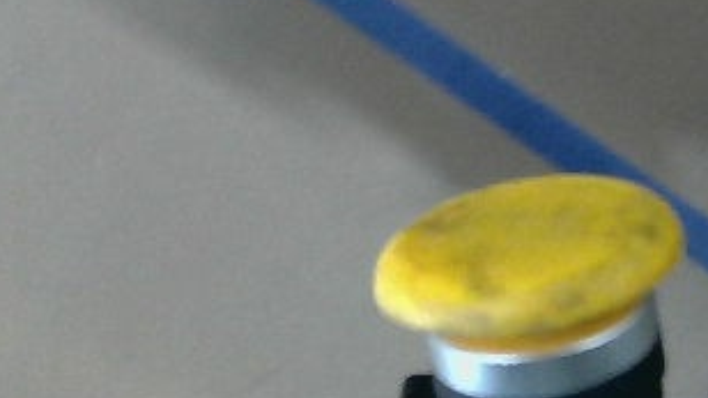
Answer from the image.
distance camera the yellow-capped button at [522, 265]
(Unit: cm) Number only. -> 14.4
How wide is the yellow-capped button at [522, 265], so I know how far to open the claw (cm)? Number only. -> 4.1
